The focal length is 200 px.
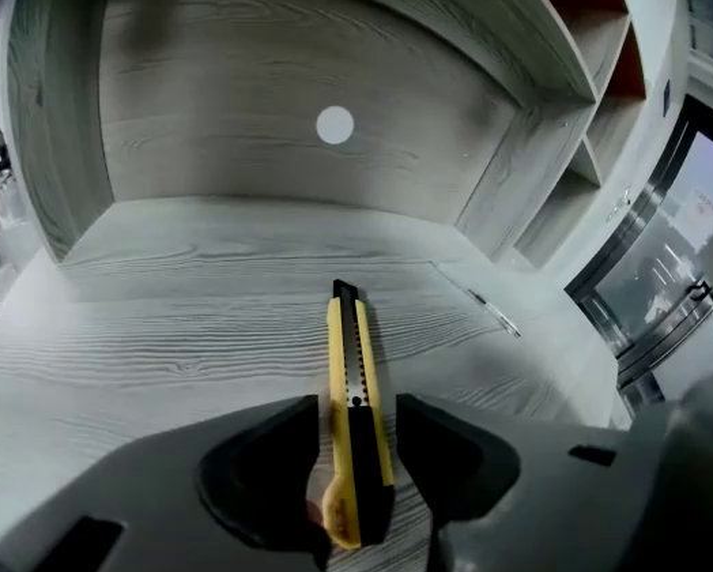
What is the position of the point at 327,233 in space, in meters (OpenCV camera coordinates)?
(-0.035, -0.063, 0.240)

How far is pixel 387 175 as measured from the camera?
0.306 metres

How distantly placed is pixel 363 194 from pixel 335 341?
0.884 feet

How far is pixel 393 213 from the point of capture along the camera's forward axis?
0.360 meters

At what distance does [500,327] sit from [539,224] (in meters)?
0.462

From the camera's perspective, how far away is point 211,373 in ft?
0.323

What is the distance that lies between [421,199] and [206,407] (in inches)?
15.94

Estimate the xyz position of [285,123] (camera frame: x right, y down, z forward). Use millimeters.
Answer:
(-89, -204, 214)

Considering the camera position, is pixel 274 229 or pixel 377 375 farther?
pixel 274 229

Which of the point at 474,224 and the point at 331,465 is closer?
the point at 331,465

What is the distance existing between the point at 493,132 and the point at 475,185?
0.358 ft

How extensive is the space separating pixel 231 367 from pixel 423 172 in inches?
14.70

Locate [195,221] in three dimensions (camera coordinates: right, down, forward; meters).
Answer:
(-0.180, -0.075, 0.192)

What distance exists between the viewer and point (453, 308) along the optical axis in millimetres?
205

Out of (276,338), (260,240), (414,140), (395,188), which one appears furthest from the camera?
(395,188)

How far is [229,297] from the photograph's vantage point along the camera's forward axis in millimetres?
139

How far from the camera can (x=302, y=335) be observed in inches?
5.32

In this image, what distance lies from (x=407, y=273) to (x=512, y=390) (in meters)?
0.159

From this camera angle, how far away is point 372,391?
0.332 feet

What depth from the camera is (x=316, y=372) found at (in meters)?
0.119

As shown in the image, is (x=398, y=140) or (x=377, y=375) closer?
(x=377, y=375)

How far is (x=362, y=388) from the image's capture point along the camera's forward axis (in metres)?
0.102

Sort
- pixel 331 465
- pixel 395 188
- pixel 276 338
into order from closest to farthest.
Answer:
1. pixel 331 465
2. pixel 276 338
3. pixel 395 188
